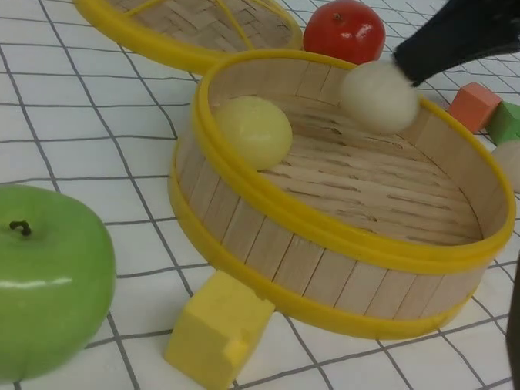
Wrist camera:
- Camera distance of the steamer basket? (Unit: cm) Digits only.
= 35.9
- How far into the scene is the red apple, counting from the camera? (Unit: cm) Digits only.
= 63.1
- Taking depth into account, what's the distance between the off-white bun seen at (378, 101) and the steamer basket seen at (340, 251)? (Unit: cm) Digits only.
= 15.1
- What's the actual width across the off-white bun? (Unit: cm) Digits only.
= 5.7
